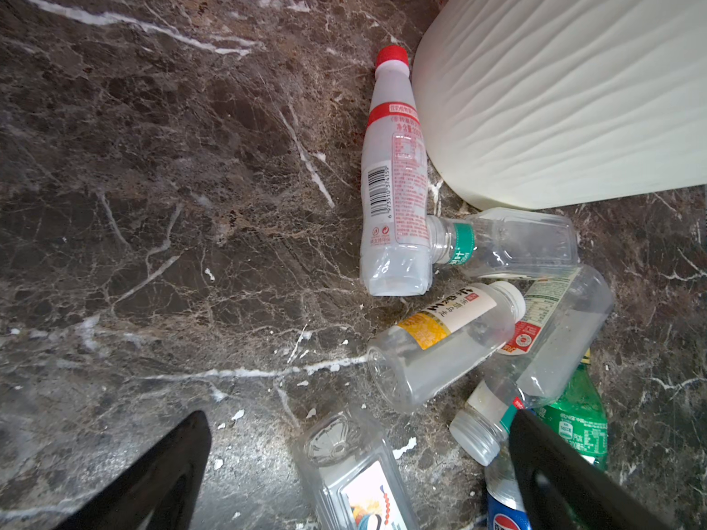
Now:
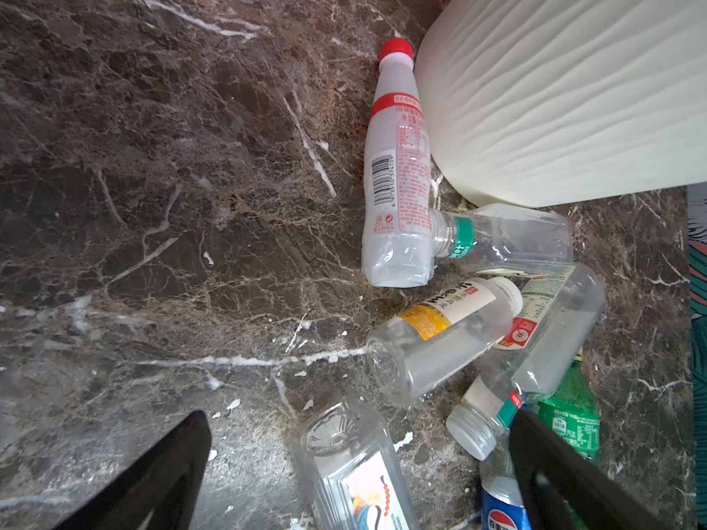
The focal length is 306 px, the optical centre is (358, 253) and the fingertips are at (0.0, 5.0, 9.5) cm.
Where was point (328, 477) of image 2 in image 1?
[327, 487]
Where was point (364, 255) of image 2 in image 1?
[362, 266]
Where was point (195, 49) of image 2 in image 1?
[191, 70]
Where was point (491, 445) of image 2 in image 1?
[494, 450]
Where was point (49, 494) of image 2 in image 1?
[66, 504]
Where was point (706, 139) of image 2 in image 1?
out of view
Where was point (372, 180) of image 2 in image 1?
[368, 191]
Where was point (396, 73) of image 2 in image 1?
[391, 81]
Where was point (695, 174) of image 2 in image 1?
[702, 176]
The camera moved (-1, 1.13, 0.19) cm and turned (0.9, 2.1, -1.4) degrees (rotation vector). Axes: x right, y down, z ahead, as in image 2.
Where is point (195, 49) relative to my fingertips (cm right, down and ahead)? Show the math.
Match in image 1: (191, 70)
Lens distortion: small, but non-square pixels can throw off triangulation
Depth ≈ 21.9 cm
Right of the camera ≈ -11.7 cm
Down from the camera ≈ -13.7 cm
Offset = (right, down, depth) − fingertips = (-11.7, -13.7, 21.9) − (0.0, 5.0, 9.5) = (-11.7, -18.7, 12.4) cm
Between the fingers? no
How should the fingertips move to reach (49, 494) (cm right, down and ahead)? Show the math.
Match in image 1: (66, 504)
Lens distortion: small, but non-square pixels can throw off triangulation
Depth ≈ 16.5 cm
Right of the camera ≈ -16.7 cm
Down from the camera ≈ 12.3 cm
Offset = (right, down, depth) − fingertips = (-16.7, 12.3, 16.5) − (0.0, 5.0, 9.5) = (-16.7, 7.3, 7.0) cm
Between the fingers? no
